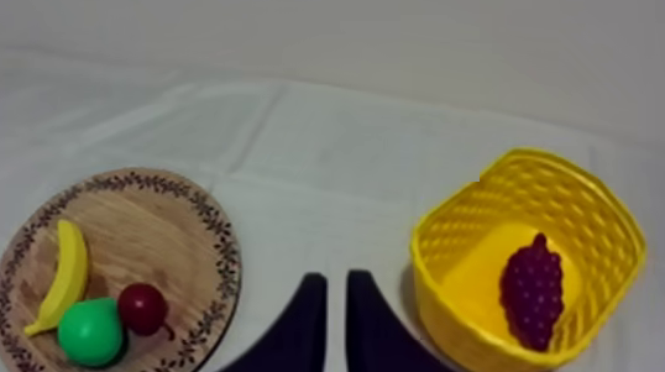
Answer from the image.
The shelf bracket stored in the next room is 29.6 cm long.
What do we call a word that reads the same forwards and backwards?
A palindrome
what's the real distance the round wooden board seen at (155,223) to the grapes seen at (533,289)
No need to be exact. Reply in plain English.
Around 41 centimeters.
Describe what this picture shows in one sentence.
A round wooden board holding a banana, a green round fruit and a dark red fruit sits on a white cloth, with a yellow basket containing purple grapes to the right and dark gripper fingers at the bottom.
Estimate the distance between the camera and the grapes seen at (533,289). No need to be exact. Reply in plain English.
42 centimeters or so.
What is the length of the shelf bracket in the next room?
The shelf bracket is 29.6 cm long.
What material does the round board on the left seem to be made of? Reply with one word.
Wood
I'd like the distance from the camera to the surface at (623,216). No need to be exact. Reply in plain English.
Depth: 41 centimeters.
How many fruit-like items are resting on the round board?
Three items
